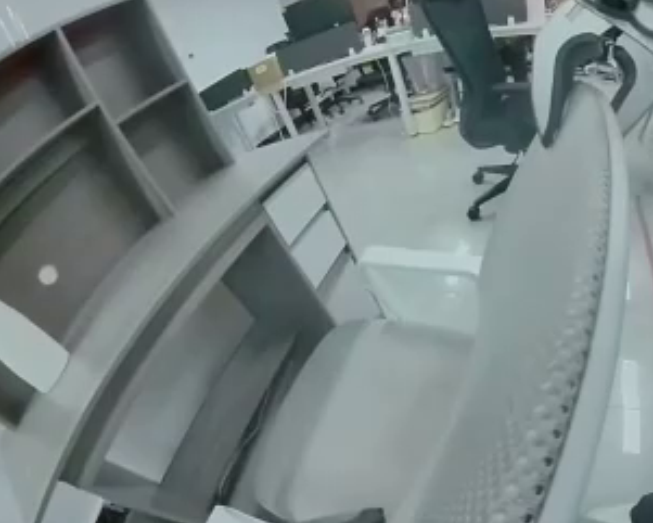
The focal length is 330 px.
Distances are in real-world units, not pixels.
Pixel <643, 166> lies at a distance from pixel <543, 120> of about 2.14 m.
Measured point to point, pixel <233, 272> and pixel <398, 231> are 0.97 m apart.
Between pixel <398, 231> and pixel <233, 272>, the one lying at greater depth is pixel <398, 231>.
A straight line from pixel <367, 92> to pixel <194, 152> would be 4.70 m long.
